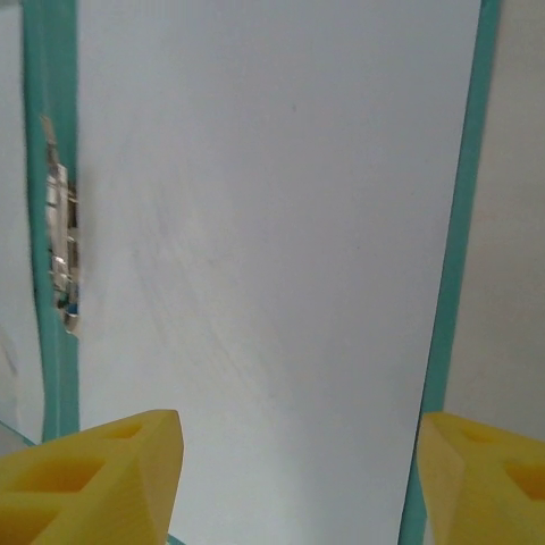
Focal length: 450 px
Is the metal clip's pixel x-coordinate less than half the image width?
yes

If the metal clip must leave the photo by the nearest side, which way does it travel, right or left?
left

